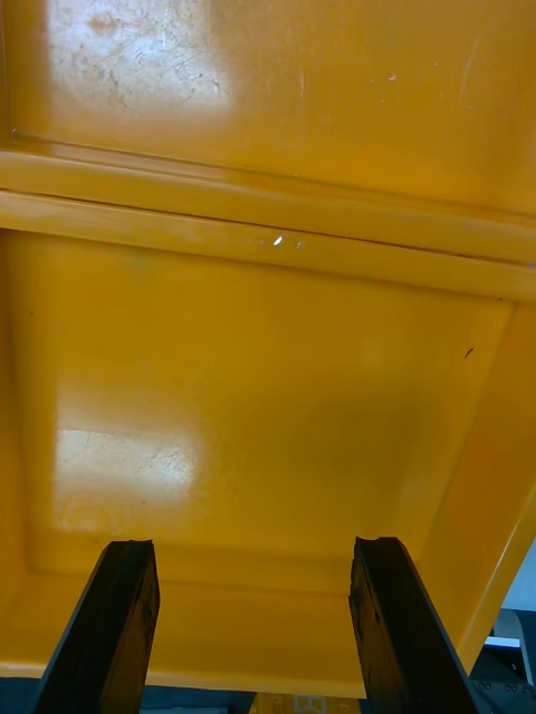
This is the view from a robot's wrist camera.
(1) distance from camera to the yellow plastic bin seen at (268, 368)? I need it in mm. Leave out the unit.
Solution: 276
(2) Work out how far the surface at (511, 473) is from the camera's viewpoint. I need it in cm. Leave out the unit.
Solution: 25.3
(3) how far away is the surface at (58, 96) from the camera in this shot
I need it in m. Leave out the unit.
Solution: 0.219
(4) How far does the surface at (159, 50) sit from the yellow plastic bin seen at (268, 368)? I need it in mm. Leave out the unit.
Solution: 180
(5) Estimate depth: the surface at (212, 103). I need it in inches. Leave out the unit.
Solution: 8.7
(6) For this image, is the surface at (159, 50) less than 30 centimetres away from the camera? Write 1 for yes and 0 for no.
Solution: 1
